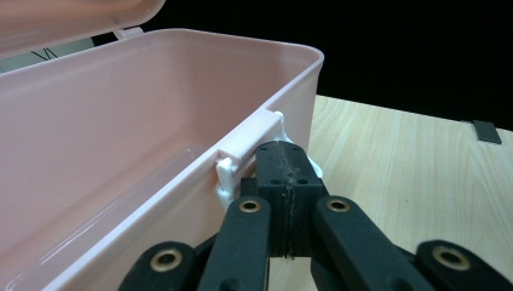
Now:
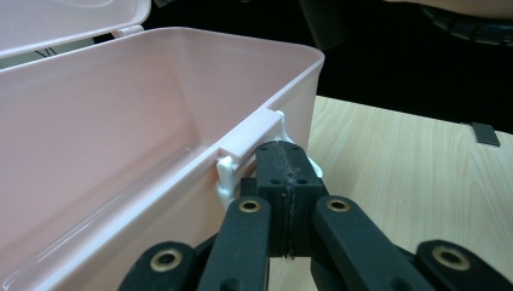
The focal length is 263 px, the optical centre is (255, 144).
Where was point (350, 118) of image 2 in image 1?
[350, 117]
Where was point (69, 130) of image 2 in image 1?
[69, 133]
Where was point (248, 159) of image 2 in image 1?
[248, 160]
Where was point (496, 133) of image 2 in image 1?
[497, 131]
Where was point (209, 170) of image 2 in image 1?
[209, 172]
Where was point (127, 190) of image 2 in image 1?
[128, 192]
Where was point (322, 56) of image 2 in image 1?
[322, 55]
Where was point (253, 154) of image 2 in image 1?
[253, 155]
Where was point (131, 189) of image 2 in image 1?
[132, 191]
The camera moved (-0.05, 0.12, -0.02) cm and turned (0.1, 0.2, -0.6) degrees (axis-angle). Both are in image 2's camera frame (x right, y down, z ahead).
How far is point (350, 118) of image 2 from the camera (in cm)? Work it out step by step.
Same point in image 1: (350, 117)
Lens distortion: small
With the camera's turn undone = (350, 117) rotated by (-0.1, -0.2, 0.6) degrees = (349, 118)
Disparity in x = 349 − 350 = -1 px, too small to triangulate
Depth ≈ 34.3 cm
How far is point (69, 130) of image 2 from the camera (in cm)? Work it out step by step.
Same point in image 1: (69, 133)
Lens distortion: small
With the camera's turn undone = (69, 133) rotated by (-0.1, -0.2, 0.6) degrees = (68, 131)
Disparity in x = 68 − 69 = -1 px, too small to triangulate
Depth ≈ 19.5 cm
